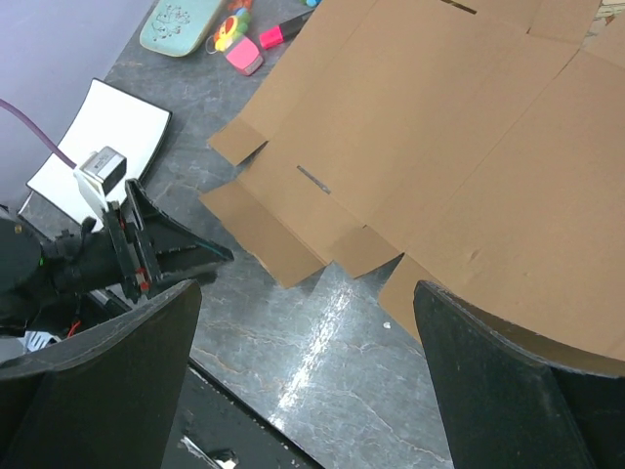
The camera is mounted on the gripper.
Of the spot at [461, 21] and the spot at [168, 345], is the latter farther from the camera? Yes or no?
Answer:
no
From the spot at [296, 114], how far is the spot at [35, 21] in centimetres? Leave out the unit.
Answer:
48.5
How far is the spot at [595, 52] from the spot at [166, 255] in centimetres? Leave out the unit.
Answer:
45.6
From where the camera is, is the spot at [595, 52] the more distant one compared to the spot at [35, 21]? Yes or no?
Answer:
no
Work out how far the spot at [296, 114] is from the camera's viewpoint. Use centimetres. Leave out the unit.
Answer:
50.0
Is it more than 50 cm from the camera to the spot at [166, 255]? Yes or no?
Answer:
no
